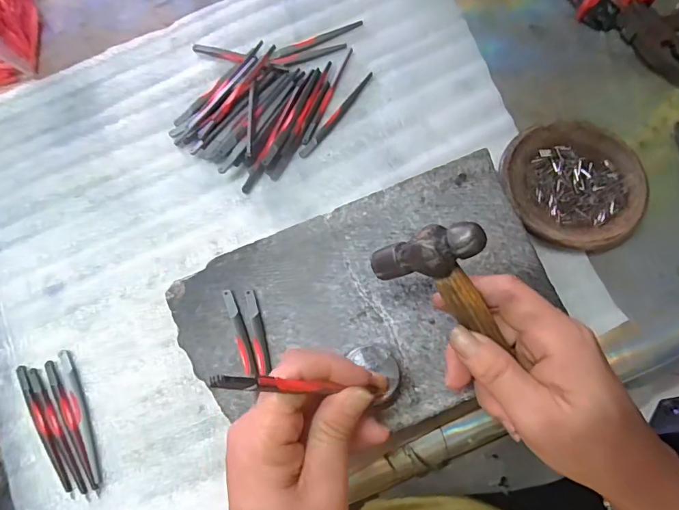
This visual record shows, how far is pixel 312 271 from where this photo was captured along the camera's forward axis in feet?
0.963

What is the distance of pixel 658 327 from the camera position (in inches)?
13.14

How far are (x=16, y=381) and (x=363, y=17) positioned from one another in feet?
1.438

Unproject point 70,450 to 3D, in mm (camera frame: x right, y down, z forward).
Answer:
(-203, 147, 322)

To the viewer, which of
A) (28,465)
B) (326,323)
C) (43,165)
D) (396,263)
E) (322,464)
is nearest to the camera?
(322,464)

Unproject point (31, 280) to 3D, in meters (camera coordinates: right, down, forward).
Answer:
(-0.258, 0.021, 0.357)

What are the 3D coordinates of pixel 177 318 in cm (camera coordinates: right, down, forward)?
(-11.0, 4.3, 28.9)

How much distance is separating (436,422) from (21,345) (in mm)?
334

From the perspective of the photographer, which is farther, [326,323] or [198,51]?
[198,51]

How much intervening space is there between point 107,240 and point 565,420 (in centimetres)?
35.7

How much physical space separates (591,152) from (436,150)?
13.1 cm

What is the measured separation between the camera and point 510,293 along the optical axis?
220 mm

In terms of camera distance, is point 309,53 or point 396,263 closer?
point 396,263

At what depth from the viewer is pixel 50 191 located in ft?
1.240

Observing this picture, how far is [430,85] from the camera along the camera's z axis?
0.397m

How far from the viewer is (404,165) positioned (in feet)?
1.210

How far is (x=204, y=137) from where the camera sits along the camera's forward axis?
37.7 centimetres

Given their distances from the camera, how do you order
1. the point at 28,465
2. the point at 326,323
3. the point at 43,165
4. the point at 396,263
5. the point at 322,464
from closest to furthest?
the point at 322,464 → the point at 396,263 → the point at 326,323 → the point at 28,465 → the point at 43,165

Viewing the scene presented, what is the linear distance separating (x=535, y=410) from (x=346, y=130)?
0.272m

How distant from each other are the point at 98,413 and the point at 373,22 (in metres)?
0.418

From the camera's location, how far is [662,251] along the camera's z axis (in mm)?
351

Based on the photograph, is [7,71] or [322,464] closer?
[322,464]

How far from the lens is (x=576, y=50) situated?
0.408 metres
